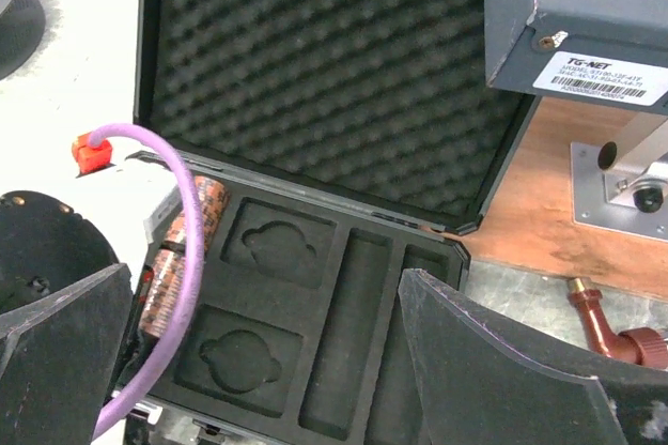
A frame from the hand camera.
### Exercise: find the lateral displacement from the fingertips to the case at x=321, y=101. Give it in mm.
39 millimeters to the right

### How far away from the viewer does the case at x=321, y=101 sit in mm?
400 millimeters

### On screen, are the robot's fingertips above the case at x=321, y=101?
no

